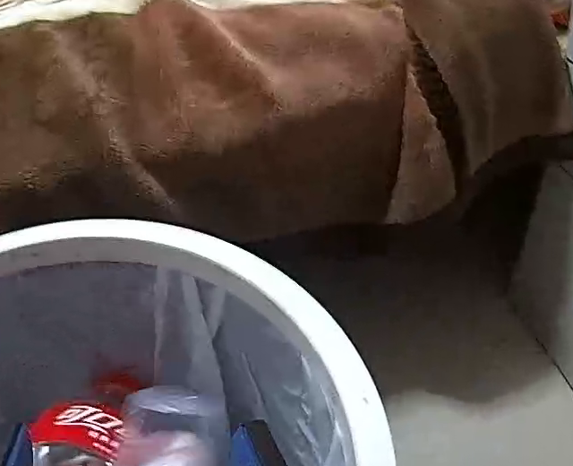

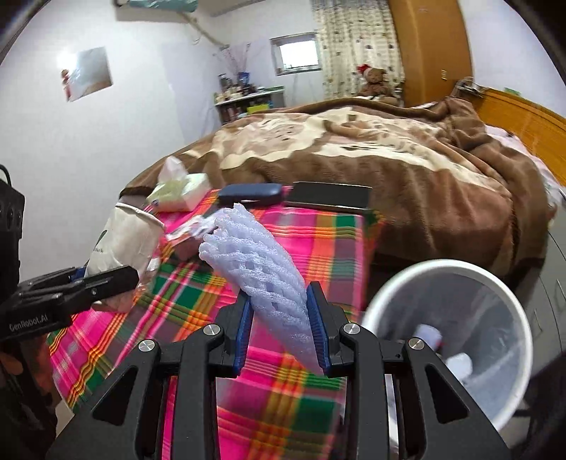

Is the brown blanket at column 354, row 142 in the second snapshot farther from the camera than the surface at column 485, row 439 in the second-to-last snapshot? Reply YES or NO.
YES.
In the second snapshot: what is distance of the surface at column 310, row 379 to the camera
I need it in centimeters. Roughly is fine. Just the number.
16
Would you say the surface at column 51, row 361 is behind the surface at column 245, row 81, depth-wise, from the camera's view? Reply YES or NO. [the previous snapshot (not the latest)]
NO.
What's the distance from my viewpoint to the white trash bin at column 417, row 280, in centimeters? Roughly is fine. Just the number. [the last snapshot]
22
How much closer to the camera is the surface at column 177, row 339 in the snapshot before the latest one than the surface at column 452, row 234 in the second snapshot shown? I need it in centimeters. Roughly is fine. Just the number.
19
